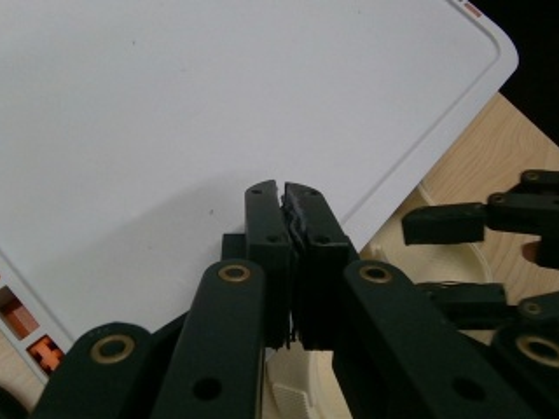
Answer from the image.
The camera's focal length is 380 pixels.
[request] Which has the larger distance to the camera, pixel 266,166 or pixel 481,325?
[reply] pixel 481,325
[request] What distance separates the white plastic lid at pixel 161,131 from the camera (centimeters)? Round it.
[reply] 12
[request] depth of pixel 524,304 relative to pixel 231,142, how much more
[centimeters] Round it.
[reply] 4
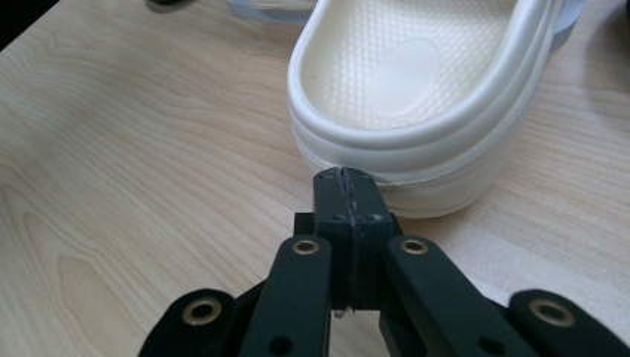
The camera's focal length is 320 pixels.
[request] Which has the larger distance to the camera, pixel 214,278 or pixel 254,57?
[reply] pixel 254,57
[request] What distance separates the cream clog at pixel 415,89 from the camera (centimeters)? Round it.
[reply] 11
[request] depth of pixel 125,168 relative to pixel 242,268, how much more
[centimeters] Round it.
[reply] 6
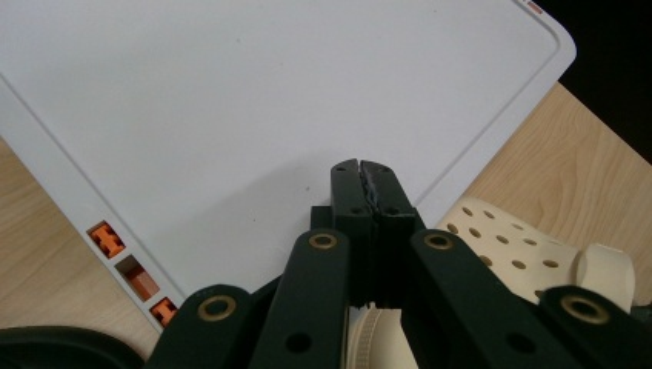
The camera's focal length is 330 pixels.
[request] Which has the larger distance to the camera, pixel 71,25 or pixel 623,96?
[reply] pixel 623,96
[request] What distance separates the white box lid at pixel 231,99 from the camera (centimeters)? Round it.
[reply] 12
[request] depth of pixel 489,63 relative to pixel 262,39, how much more
[centimeters] Round it.
[reply] 3
